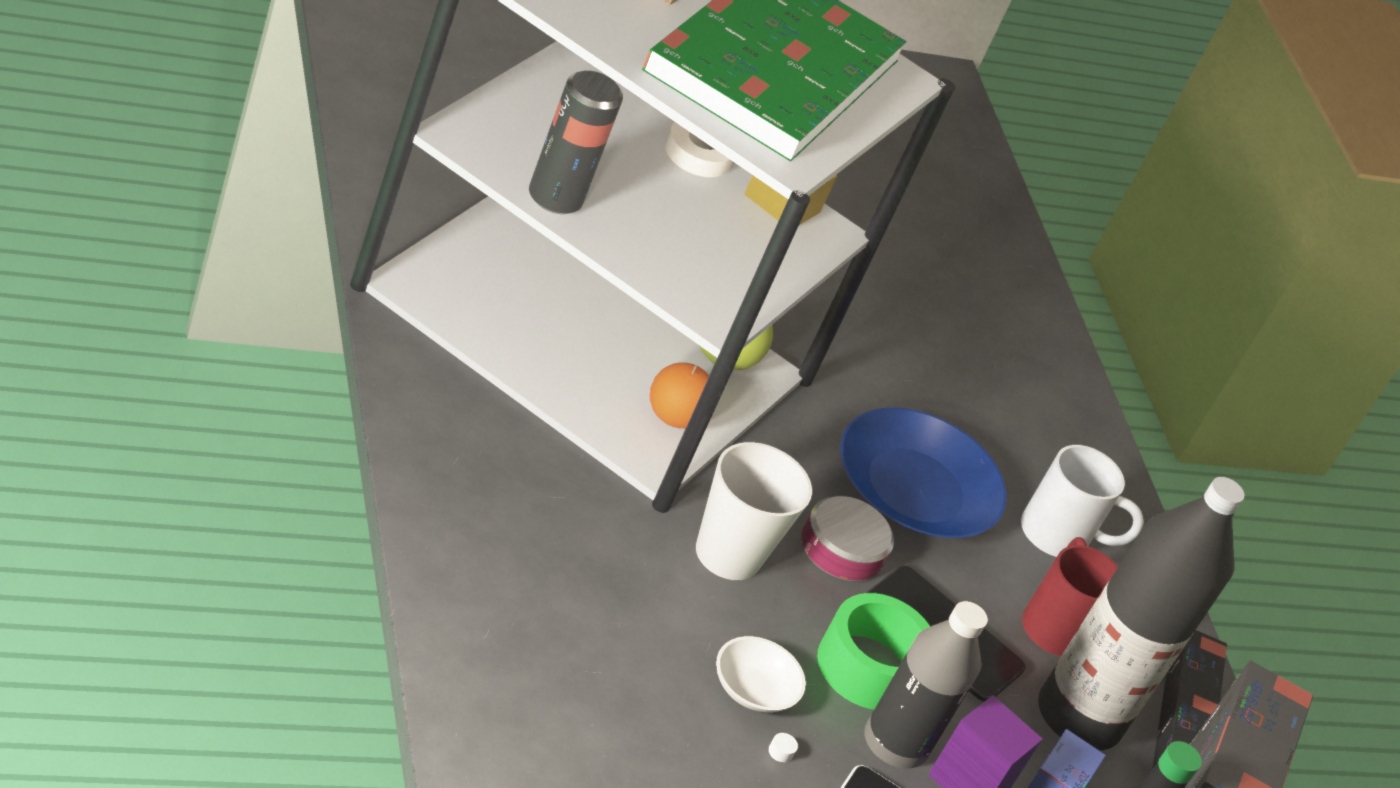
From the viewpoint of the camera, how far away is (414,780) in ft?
6.964

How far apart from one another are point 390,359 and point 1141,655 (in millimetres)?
759

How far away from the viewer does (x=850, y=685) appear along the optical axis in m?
2.334

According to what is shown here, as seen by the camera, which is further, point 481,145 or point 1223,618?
point 1223,618

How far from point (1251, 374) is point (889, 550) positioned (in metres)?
1.332

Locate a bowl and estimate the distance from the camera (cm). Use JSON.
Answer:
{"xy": [760, 674], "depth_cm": 232.6}

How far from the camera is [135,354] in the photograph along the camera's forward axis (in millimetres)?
3226

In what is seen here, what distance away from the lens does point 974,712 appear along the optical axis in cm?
227.1

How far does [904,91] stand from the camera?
2366 millimetres

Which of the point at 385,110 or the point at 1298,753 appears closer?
the point at 385,110

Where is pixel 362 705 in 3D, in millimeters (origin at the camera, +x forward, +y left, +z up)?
(2942, 385, -355)

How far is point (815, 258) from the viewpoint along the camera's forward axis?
246.5cm

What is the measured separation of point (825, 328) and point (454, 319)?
14.63 inches

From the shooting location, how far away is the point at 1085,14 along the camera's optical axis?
4.588 metres

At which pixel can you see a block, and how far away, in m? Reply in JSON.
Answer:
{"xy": [986, 749], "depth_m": 2.253}

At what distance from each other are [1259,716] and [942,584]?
0.396 metres

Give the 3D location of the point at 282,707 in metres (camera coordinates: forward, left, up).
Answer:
(2.903, 0.470, -0.353)

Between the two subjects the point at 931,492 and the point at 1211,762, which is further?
the point at 931,492

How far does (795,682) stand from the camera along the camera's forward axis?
2.316 metres
